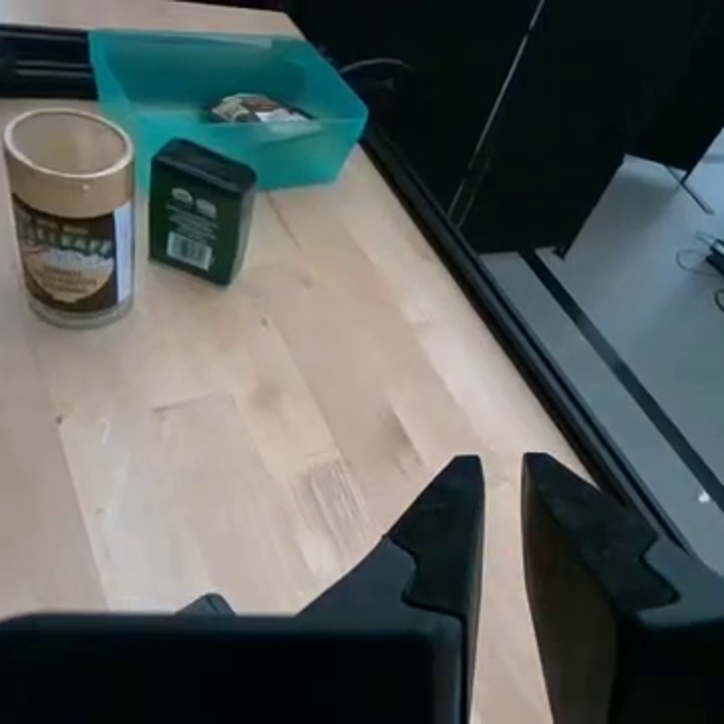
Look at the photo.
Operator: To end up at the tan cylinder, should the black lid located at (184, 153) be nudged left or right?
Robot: left
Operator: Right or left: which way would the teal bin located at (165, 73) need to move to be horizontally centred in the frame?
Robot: right
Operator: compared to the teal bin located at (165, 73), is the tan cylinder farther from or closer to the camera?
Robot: closer
